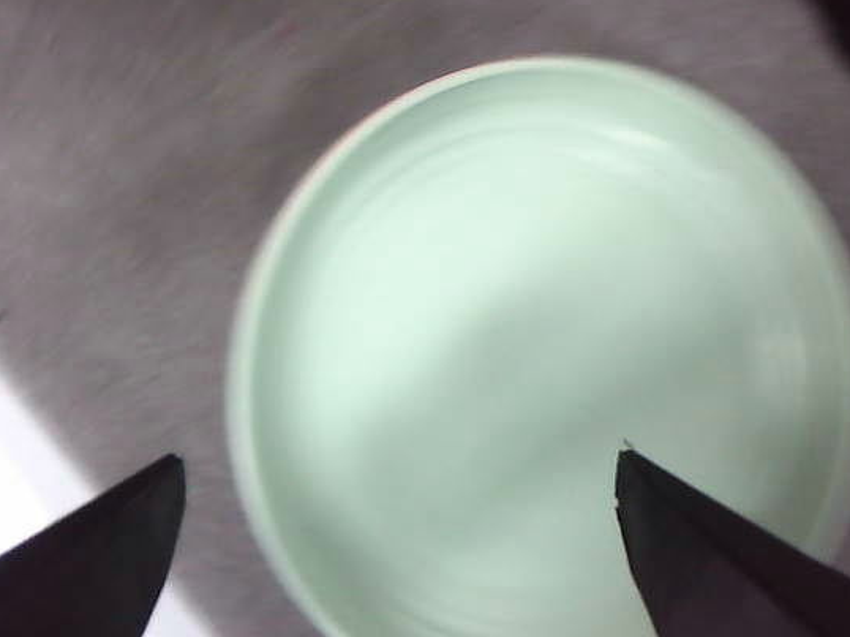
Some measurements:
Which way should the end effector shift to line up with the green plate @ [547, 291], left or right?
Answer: Right.
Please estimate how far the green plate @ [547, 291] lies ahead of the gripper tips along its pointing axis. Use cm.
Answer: Roughly 13.4 centimetres.
